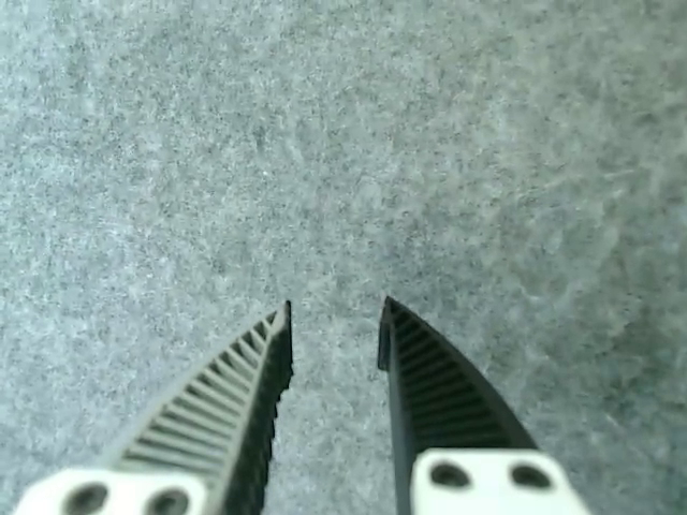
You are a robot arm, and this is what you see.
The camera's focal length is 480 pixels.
Between the surface at (249, 357) and the surface at (93, 380), the one that comes first in depth is the surface at (249, 357).
Between the surface at (528, 354) and the surface at (91, 152), the one that comes first in depth is the surface at (528, 354).
Between the surface at (89, 443) and the surface at (225, 446), the one that comes first in depth is the surface at (225, 446).
From where the picture was taken, the surface at (271, 48) is about 6.9 inches away.
In the real scene, the surface at (91, 152) and the surface at (93, 380) are separated by 3.5 inches, point to point.
The distance from the surface at (271, 48) to the surface at (528, 354) is 5.5 inches.
